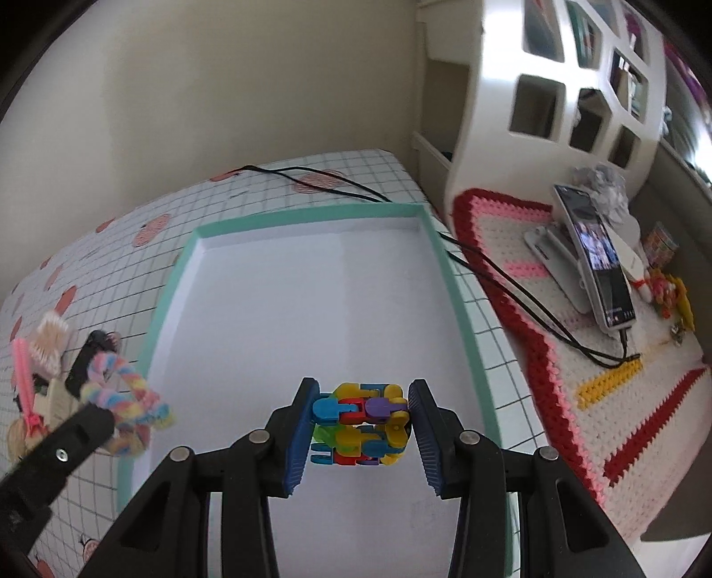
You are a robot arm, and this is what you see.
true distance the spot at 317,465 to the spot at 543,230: 30.9 centimeters.
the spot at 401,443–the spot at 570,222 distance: 26.0 centimeters.
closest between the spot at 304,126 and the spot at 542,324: The spot at 542,324.
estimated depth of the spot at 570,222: 20.2 centimeters.
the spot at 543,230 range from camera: 24.5 centimeters.
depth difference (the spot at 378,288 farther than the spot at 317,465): 7.4 centimeters.
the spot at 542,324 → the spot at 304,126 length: 48.5 centimeters.
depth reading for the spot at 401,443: 10.3 centimeters.
